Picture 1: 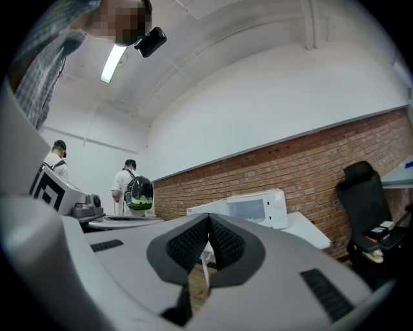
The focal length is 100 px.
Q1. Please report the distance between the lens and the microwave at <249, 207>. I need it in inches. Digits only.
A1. 34.5

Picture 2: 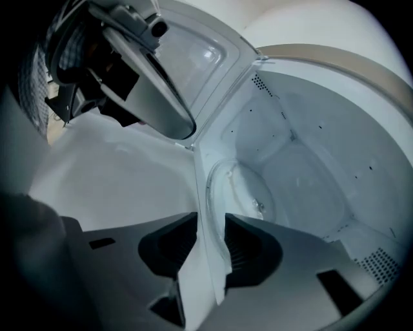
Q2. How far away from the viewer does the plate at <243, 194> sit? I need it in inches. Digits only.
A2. 7.8

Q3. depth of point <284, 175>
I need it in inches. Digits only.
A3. 10.1

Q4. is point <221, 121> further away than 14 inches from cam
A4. no

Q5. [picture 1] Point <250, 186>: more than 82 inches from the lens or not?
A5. no

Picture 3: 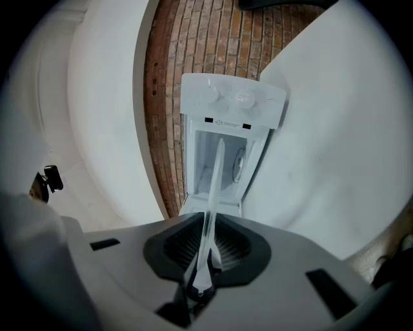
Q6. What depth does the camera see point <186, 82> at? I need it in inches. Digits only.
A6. 7.1

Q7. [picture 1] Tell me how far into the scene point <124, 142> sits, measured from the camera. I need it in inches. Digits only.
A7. 78.3

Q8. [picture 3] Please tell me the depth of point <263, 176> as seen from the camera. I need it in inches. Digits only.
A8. 11.4

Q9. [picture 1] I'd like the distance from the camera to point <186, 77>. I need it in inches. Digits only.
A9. 64.0

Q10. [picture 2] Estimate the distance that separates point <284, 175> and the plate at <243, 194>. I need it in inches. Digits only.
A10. 6.9

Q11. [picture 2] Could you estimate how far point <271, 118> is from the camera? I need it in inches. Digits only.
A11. 8.0

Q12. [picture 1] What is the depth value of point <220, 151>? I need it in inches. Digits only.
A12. 43.9

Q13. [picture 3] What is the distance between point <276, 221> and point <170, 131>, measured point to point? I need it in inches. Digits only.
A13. 28.5

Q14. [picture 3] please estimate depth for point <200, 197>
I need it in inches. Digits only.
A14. 16.4

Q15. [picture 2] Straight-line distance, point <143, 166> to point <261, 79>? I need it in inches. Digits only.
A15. 10.0

